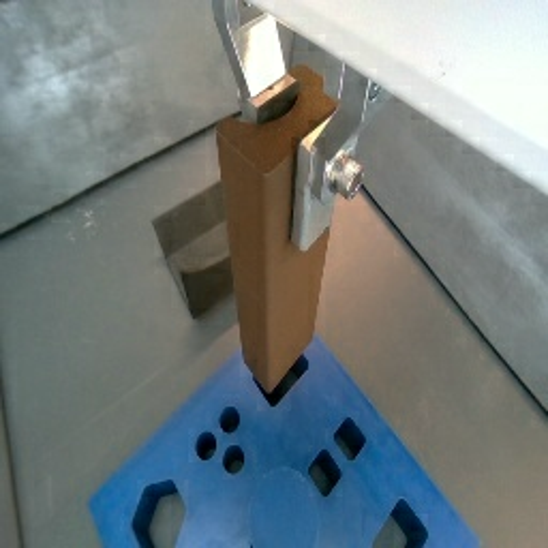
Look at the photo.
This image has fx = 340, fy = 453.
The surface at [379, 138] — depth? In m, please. 0.488
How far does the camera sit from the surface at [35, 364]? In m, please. 0.379
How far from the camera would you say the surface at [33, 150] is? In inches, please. 17.8
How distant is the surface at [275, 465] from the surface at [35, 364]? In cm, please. 28.9
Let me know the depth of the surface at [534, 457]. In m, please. 0.342
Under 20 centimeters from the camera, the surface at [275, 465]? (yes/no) no
